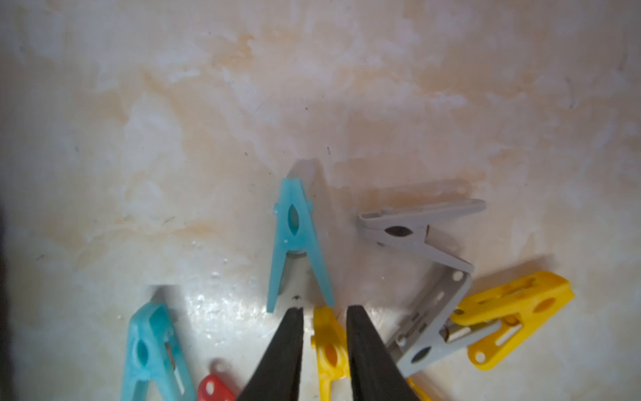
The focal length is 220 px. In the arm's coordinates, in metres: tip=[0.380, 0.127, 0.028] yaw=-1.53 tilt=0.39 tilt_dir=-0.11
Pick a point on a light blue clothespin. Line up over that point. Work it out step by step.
Light blue clothespin: pixel (297, 243)
Where the gripper would land: (329, 311)
Gap right in the picture ≈ -0.015 m
Gap up in the picture ≈ 0.033 m
Picture right, in the arm's axes = (cos(yaw), sin(yaw)) = (cos(-1.53), sin(-1.53)) = (0.041, -0.999)
Picture up, in the arm's axes = (-sin(yaw), cos(yaw)) = (0.999, 0.041)
Move = gap right · picture right + gap up · picture up = -0.015 · (0.041, -0.999) + 0.033 · (0.999, 0.041) = (0.032, 0.016) m
Goal = tip + move = (0.380, 0.127) + (0.032, 0.016) = (0.412, 0.143) m
Distance to move = √(0.032² + 0.016²) = 0.036 m
Lined up to begin with (within 0.02 m)? 0.036 ≥ 0.02, so no
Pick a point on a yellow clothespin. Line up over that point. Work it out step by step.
Yellow clothespin: pixel (328, 343)
Where the gripper would land: (329, 311)
Gap right in the picture ≈ 0.000 m
Gap up in the picture ≈ -0.010 m
Picture right, in the arm's axes = (cos(yaw), sin(yaw)) = (cos(-1.53), sin(-1.53)) = (0.041, -0.999)
Picture up, in the arm's axes = (-sin(yaw), cos(yaw)) = (0.999, 0.041)
Move = gap right · picture right + gap up · picture up = 0.000 · (0.041, -0.999) + (-0.010) · (0.999, 0.041) = (-0.010, 0.000) m
Goal = tip + move = (0.380, 0.127) + (-0.010, 0.000) = (0.370, 0.127) m
Distance to move = √((-0.010)² + 0.000²) = 0.010 m
Lined up to begin with (within 0.02 m)? 0.010 < 0.02, so yes
